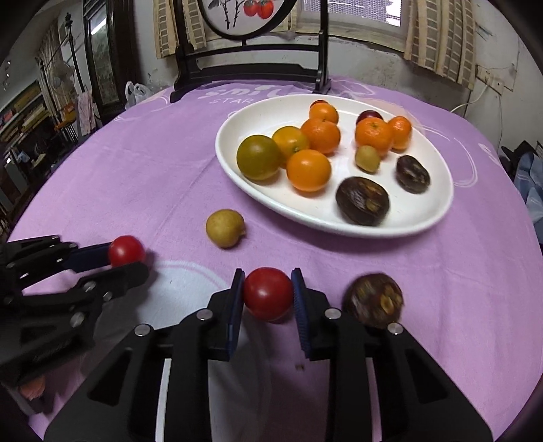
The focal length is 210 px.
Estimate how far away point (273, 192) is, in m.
0.17
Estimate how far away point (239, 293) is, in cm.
9.8
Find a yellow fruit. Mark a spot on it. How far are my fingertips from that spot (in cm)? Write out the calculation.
Where the fingertips would meet: at (270, 279), depth ≈ 12.9 cm
Yellow fruit: at (225, 228), depth ≈ 13.9 cm
Ahead = object depth - fingertip depth = 13.9 - 12.9 = 1.0 cm
Right of the fingertips ≈ -3.0 cm
Down from the fingertips ≈ -3.2 cm
Distance = sqrt(ahead^2 + right^2 + down^2) = sqrt(1.0^2 + (-3.0)^2 + (-3.2)^2) = 4.5 cm
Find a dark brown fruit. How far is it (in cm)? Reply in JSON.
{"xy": [373, 301], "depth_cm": 10.1}
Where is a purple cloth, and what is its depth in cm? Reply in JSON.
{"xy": [136, 163], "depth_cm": 23.3}
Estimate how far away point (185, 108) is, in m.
0.33
